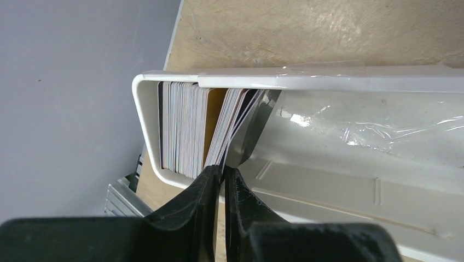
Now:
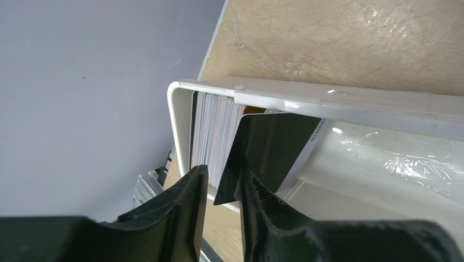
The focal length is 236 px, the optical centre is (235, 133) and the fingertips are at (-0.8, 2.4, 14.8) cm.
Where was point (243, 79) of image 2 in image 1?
[205, 69]
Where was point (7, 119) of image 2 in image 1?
out of view
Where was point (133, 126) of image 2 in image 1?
[98, 131]
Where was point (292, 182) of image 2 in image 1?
[259, 160]
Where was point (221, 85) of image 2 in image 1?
[185, 72]
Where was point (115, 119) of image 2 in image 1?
[77, 125]
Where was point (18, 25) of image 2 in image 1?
out of view
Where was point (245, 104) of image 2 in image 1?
[209, 87]
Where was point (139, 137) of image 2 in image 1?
[105, 143]
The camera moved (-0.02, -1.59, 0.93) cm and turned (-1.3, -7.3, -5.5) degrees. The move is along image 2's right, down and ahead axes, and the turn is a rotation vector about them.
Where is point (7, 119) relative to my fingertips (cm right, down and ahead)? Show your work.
In image 1: out of view, so can't triangulate
Depth by eye ~ 18.3 cm
Right of the camera ~ -18.0 cm
Down from the camera ~ -1.0 cm
Offset = (right, down, depth) - fingertips = (-18.0, -1.0, 18.3) - (-0.8, 2.4, 14.8) = (-17.2, -3.4, 3.5) cm
If I closed now, would that point be between the fingertips? no
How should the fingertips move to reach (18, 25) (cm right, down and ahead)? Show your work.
In image 1: out of view, so can't triangulate
Depth by eye ~ 15.0 cm
Right of the camera ~ -14.0 cm
Down from the camera ~ -6.9 cm
Offset = (right, down, depth) - fingertips = (-14.0, -6.9, 15.0) - (-0.8, 2.4, 14.8) = (-13.2, -9.3, 0.2) cm
If I closed now, would that point be between the fingertips? no
